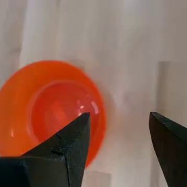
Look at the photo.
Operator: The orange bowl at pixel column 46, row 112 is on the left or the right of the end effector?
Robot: I'm going with left.
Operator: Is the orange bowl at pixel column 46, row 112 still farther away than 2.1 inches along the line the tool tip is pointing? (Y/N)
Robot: Y
